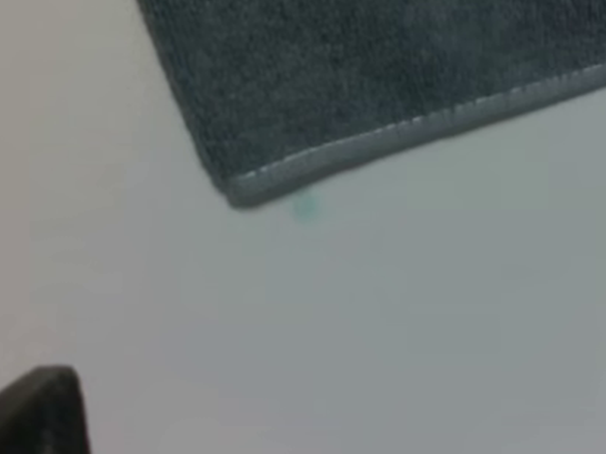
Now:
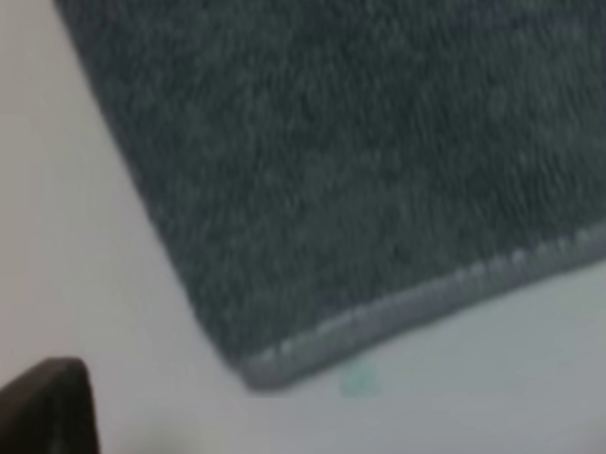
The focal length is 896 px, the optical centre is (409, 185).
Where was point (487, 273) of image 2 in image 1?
[397, 129]
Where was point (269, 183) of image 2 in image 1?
[257, 59]
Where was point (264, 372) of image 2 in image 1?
[248, 186]
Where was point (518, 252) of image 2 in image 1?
[417, 117]
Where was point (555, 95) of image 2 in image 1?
[443, 14]
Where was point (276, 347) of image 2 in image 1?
[257, 169]
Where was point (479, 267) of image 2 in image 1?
[392, 126]
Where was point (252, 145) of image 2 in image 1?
[247, 33]
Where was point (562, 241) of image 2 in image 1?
[446, 110]
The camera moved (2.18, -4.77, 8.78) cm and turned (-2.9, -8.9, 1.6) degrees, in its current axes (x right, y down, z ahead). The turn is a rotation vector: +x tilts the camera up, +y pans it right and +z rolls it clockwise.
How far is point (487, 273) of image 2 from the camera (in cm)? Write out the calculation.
In image 1: (397, 129)
Lens distortion: small
Corrected for the turn = (397, 129) rotated by (2.9, 8.9, -1.6) degrees = (535, 81)
Shift in y = 81 − 273 = -192 px
Pixels from centre = 81 − 185 = -104 px
Depth = (focal length × move down − pixels from centre × move ahead) ÷ shift = (896 × (-4.77) − (-104) × 8.78) ÷ (-192) = (-4273.92 − (-913.12)) ÷ (-192) = -3360.8 ÷ (-192) = 17.5 cm
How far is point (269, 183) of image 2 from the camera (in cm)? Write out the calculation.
In image 1: (257, 59)
Lens distortion: small
Corrected for the turn = (257, 59) rotated by (2.9, 8.9, -1.6) degrees = (393, 17)
Shift in y = 17 − 183 = -166 px
Pixels from centre = 17 − 185 = -168 px
Depth = (focal length × move down − pixels from centre × move ahead) ÷ shift = (896 × (-4.77) − (-168) × 8.78) ÷ (-166) = (-4273.92 − (-1475.04)) ÷ (-166) = -2798.88 ÷ (-166) = 16.9 cm
